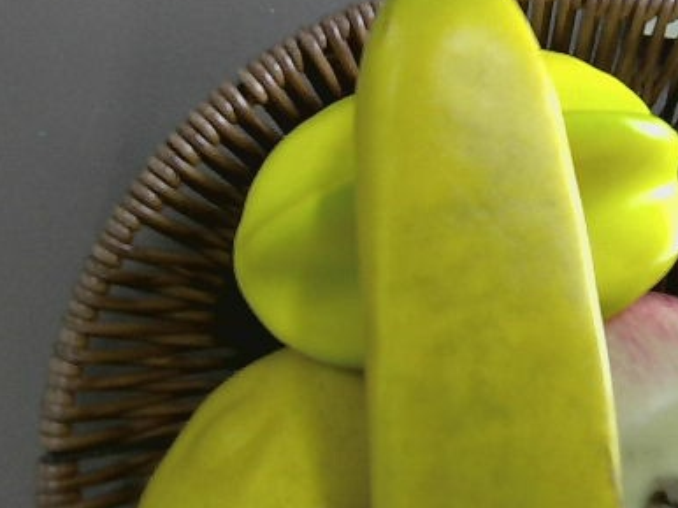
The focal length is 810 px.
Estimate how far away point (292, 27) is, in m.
0.23
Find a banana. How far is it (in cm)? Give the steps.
Location: (487, 370)
Edges: (365, 288), (591, 273)
Span in the image = √((591 - 365)² + (288 - 273)²) = 226 px
Real span ≈ 3.3 cm
Depth = focal length × real span / span in the image = 810 × 3.3 / 226 = 11.8 cm
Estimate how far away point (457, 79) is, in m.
0.12
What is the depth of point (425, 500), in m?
0.11
